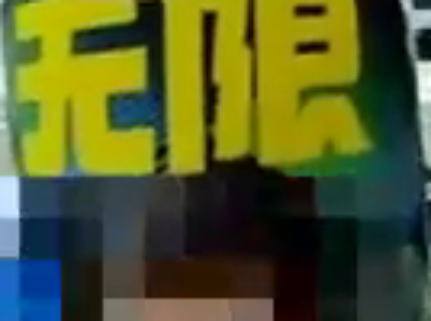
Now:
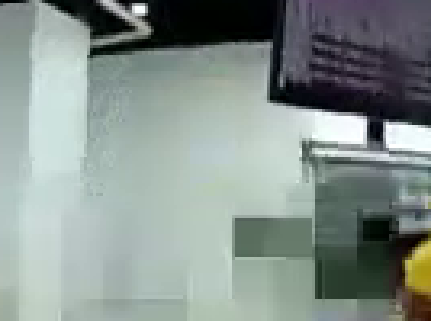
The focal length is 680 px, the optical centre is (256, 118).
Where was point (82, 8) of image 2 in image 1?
out of view
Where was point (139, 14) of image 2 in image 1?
out of view
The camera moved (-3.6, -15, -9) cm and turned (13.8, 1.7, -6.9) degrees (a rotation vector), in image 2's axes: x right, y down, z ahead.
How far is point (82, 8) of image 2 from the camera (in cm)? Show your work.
Match in image 1: out of view, so can't triangulate
Depth ≈ 490.2 cm
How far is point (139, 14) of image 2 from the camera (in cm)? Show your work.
Match in image 1: out of view, so can't triangulate
Depth ≈ 488.1 cm
